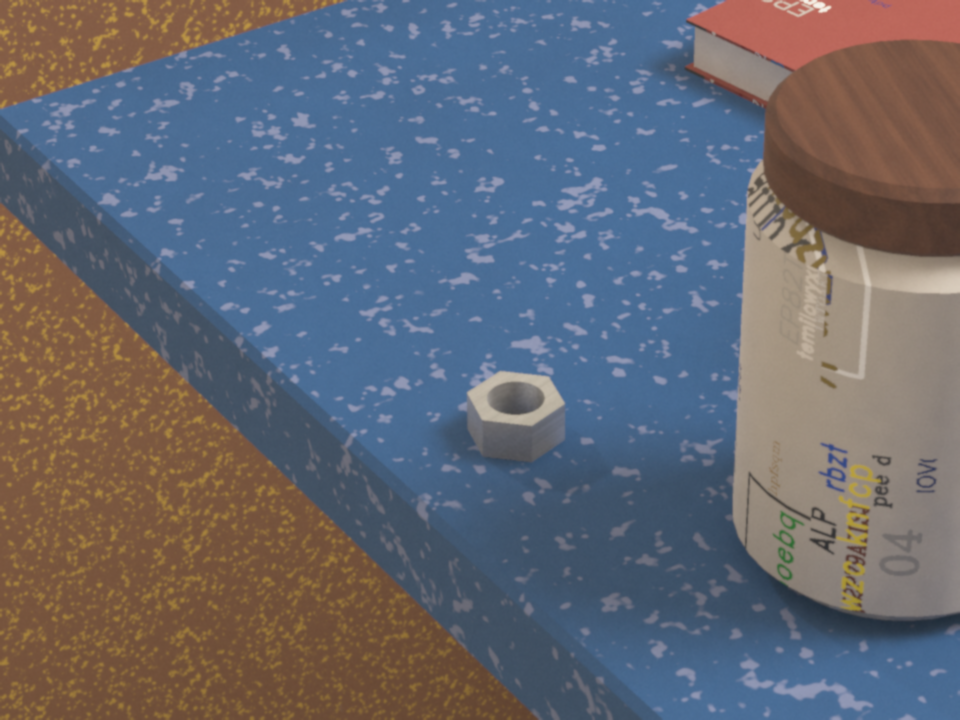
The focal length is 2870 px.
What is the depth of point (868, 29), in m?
0.767
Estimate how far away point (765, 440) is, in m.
0.576
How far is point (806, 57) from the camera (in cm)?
75.4
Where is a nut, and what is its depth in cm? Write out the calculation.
Pixel: (516, 416)
Endpoints: (467, 416), (564, 416)
Apparent span = 564 - 467 = 97 px
True span ≈ 2.2 cm
Distance from the camera = focal length × true span / apparent span = 2870 × 2.2 / 97 = 65.1 cm
